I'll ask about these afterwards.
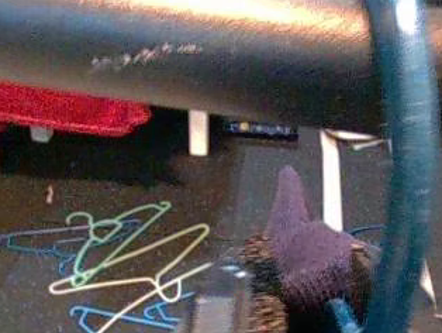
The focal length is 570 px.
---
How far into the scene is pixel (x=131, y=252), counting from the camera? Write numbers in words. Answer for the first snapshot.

One hundred twenty centimetres.

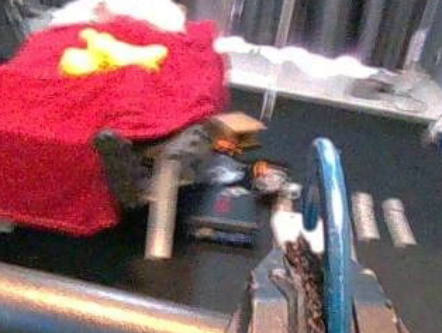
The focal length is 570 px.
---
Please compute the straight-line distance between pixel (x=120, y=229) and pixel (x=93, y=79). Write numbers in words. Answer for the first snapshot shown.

One hundred eighteen centimetres.

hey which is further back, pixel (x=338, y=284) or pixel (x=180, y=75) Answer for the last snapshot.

Pixel (x=180, y=75).

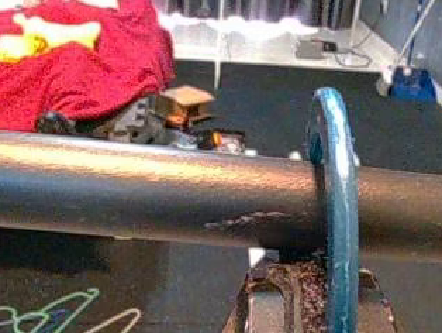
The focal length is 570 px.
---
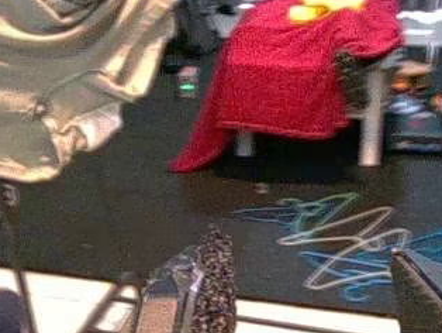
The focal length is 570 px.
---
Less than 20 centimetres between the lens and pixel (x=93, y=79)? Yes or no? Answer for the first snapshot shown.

Yes.

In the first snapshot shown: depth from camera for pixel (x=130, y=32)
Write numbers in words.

Ten centimetres.

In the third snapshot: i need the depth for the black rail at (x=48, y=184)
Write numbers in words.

Eleven centimetres.

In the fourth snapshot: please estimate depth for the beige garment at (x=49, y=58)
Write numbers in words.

Sixty-nine centimetres.

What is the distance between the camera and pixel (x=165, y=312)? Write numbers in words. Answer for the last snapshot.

Eight centimetres.

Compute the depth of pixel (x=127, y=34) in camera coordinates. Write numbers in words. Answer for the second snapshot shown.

One hundred fifty-four centimetres.

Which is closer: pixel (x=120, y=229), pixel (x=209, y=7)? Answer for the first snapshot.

Pixel (x=209, y=7).

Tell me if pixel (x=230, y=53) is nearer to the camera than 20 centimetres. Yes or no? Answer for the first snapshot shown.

Yes.

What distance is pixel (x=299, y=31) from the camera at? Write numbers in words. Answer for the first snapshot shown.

Ten centimetres.

